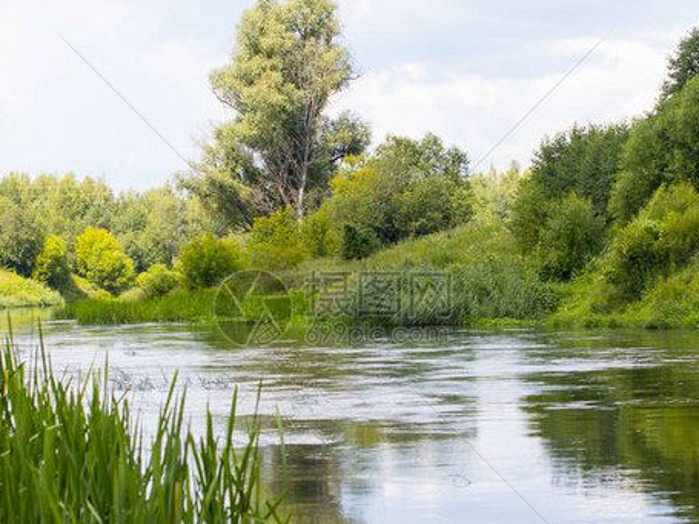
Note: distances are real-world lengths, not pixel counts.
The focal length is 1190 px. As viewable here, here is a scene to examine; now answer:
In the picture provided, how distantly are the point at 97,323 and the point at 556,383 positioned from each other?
29911 millimetres

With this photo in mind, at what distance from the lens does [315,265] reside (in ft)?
149

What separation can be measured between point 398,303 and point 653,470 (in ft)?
79.3

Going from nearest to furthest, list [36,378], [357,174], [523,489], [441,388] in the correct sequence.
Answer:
1. [36,378]
2. [523,489]
3. [441,388]
4. [357,174]

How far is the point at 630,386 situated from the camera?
1434 cm

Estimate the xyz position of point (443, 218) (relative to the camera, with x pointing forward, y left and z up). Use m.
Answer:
(52.21, -4.10, 1.87)

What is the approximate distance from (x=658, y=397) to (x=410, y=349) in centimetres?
1040

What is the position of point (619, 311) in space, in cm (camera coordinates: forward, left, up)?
(3087, -700, -128)

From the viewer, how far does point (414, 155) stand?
190 ft

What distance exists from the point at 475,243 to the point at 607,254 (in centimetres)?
920

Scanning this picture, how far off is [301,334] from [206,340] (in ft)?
10.7

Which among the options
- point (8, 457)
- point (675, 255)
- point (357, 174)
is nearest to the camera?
point (8, 457)

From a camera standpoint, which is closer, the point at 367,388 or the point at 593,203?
the point at 367,388

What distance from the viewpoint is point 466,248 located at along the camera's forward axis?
138ft

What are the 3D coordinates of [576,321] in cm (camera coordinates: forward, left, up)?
(3100, -592, -156)

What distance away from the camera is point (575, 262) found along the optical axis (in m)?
35.4

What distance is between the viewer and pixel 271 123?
6059 cm

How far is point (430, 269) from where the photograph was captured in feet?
112

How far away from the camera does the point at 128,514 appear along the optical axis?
429 centimetres

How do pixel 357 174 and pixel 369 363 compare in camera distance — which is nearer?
pixel 369 363

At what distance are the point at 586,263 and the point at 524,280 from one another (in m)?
2.26

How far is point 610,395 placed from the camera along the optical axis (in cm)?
1335
